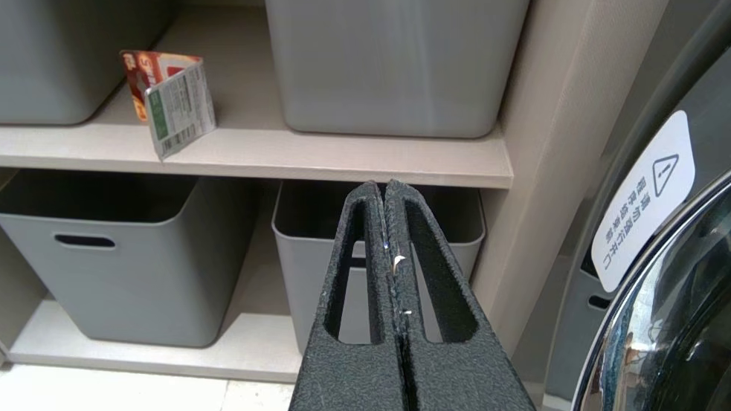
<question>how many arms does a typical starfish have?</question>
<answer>Usually five</answer>
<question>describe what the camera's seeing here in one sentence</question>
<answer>A black gripper points toward pale shelves holding grey plastic bins and a small folded piece of printed packaging, with part of a round glass appliance door on the right.</answer>
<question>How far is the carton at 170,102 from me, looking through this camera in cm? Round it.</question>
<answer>47</answer>
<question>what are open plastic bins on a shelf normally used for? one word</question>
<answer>Storage</answer>
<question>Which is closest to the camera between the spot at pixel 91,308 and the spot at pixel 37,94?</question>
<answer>spot at pixel 37,94</answer>
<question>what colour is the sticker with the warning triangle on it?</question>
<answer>The sticker is white.</answer>
